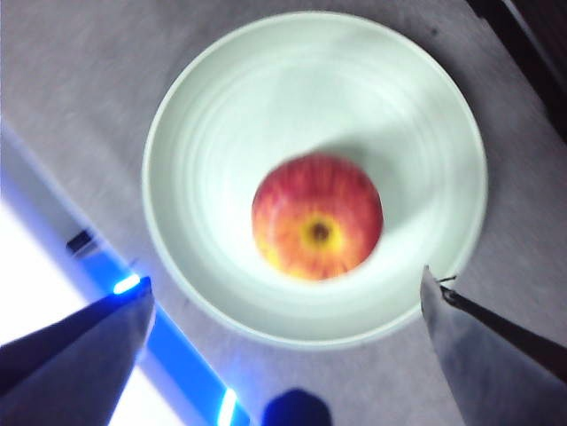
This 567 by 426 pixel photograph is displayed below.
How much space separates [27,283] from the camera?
0.299 metres

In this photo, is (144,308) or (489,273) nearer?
(144,308)

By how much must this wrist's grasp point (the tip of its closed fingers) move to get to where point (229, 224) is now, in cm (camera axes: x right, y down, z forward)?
(-4.1, -1.7, 13.3)

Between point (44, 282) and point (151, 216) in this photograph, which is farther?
point (44, 282)

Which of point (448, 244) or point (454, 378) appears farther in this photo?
point (448, 244)

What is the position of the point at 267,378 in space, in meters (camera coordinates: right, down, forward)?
(-0.017, 0.123, 0.295)

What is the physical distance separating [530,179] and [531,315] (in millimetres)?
91

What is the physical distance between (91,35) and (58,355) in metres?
0.251

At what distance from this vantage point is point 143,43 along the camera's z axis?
0.254 meters

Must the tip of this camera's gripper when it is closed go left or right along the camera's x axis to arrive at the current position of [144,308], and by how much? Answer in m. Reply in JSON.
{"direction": "left", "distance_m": 0.037}

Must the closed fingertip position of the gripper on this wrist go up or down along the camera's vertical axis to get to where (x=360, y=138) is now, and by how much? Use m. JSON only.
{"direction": "up", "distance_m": 0.072}

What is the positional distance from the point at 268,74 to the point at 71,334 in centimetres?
19.7

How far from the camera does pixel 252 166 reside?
0.854 ft

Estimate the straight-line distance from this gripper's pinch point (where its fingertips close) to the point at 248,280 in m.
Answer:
0.143

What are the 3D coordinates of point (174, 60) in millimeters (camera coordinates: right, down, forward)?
(-74, -96, 255)

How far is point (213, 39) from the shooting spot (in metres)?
0.250

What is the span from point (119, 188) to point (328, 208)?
15.9cm

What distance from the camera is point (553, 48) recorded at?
0.216m

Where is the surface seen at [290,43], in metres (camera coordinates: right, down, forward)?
(0.000, -0.096, 0.228)

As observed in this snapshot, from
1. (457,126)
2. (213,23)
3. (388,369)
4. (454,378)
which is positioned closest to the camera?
(454,378)

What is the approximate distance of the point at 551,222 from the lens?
25.2 cm

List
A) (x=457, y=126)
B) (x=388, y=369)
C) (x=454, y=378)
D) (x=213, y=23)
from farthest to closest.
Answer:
(x=388, y=369) → (x=213, y=23) → (x=457, y=126) → (x=454, y=378)

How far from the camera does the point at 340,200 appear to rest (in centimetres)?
19.6

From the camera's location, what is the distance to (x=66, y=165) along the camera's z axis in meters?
0.276

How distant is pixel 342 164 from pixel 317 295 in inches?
4.22

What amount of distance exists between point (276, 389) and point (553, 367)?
25.9 centimetres

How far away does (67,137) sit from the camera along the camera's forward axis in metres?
0.272
